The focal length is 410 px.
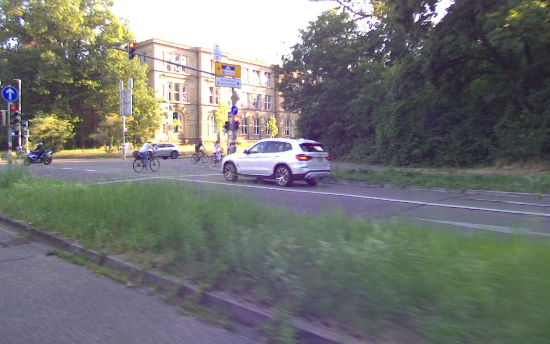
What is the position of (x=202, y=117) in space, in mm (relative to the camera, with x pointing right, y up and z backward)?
(-11654, 8549, -64239)

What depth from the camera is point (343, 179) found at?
52.7ft

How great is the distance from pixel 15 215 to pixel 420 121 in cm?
1905

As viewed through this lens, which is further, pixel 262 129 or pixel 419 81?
pixel 262 129

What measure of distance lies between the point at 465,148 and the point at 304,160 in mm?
11008

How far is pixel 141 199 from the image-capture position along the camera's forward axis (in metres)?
7.83

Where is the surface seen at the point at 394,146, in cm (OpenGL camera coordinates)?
(633, 136, -2173)

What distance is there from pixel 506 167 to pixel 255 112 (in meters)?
60.2

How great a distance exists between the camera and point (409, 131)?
871 inches

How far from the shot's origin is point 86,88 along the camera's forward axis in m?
57.6

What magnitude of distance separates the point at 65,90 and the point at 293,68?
3979cm

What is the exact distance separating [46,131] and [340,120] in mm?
32042

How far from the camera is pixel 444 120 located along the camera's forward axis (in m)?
24.0

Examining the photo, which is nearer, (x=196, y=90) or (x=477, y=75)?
(x=477, y=75)

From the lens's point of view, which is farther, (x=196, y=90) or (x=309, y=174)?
(x=196, y=90)

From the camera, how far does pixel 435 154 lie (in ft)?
71.0

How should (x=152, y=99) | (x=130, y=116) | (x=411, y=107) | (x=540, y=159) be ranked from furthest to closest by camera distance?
(x=152, y=99) > (x=130, y=116) > (x=411, y=107) > (x=540, y=159)

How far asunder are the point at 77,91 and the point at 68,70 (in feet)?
11.4

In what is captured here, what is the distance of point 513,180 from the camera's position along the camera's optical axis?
13.0m

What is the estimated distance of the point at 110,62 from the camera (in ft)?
170

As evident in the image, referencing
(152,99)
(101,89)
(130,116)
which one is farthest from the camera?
(152,99)

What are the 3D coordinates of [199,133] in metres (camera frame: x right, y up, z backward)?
(-12.14, 6.02, -64.58)

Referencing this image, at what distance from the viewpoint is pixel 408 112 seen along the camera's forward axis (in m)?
21.7
